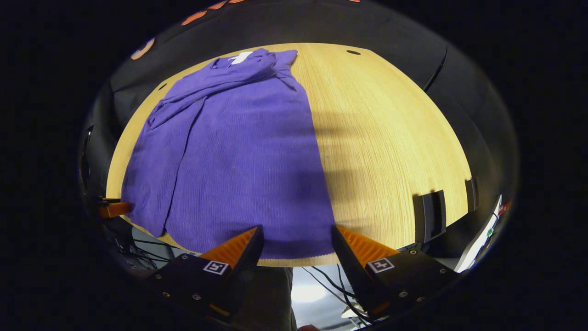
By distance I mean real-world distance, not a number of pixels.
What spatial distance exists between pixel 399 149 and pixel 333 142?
103mm

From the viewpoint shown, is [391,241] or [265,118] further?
[265,118]

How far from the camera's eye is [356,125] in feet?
0.619

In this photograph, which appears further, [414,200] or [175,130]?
[175,130]

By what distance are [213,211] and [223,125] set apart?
0.435 feet

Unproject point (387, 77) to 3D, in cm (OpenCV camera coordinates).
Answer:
(25.1, -28.0, 26.1)

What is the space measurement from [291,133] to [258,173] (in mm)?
69

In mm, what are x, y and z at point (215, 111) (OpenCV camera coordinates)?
(-129, -105, 195)

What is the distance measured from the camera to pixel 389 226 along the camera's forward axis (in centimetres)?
13.3

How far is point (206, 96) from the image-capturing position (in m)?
0.209

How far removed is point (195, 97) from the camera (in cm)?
20.2

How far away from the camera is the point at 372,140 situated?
178mm

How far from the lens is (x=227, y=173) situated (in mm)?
159

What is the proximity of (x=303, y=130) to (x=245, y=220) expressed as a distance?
13.8 cm

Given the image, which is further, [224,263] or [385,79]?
[385,79]

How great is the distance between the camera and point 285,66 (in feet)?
0.773

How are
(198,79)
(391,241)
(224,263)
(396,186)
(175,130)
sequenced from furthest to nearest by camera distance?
(198,79) → (175,130) → (396,186) → (391,241) → (224,263)

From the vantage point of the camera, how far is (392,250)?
79 millimetres

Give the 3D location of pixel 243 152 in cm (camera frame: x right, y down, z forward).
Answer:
(-6.3, -2.3, 16.8)

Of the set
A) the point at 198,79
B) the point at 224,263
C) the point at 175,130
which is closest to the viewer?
the point at 224,263

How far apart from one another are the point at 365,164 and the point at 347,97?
0.144 metres

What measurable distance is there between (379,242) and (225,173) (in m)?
0.200

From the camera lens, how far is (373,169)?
0.531 ft
